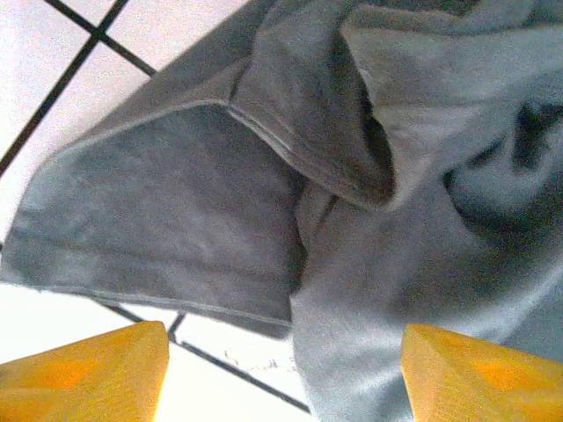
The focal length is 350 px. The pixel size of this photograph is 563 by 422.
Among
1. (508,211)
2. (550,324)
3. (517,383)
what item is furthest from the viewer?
(550,324)

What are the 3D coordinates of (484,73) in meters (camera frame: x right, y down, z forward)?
(0.074, -0.051, 0.125)

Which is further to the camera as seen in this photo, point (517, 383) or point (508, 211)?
point (508, 211)

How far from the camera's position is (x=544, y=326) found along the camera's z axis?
0.688 ft

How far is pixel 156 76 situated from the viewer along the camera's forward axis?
6.12 inches

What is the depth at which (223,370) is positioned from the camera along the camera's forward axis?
0.573 feet

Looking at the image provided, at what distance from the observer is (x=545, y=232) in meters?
0.145

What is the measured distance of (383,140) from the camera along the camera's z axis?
0.484 feet

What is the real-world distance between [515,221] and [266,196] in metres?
0.115

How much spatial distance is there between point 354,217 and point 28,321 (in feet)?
0.495

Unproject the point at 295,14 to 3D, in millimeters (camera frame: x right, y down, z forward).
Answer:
(6, -83, 144)

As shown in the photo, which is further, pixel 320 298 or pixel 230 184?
pixel 230 184

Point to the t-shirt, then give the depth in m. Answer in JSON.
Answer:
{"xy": [176, 220], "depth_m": 0.163}

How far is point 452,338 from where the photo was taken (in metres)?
0.081

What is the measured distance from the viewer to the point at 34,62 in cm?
14.5

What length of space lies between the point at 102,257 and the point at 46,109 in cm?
6.8

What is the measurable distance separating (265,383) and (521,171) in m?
0.159

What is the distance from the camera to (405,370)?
9.3 centimetres
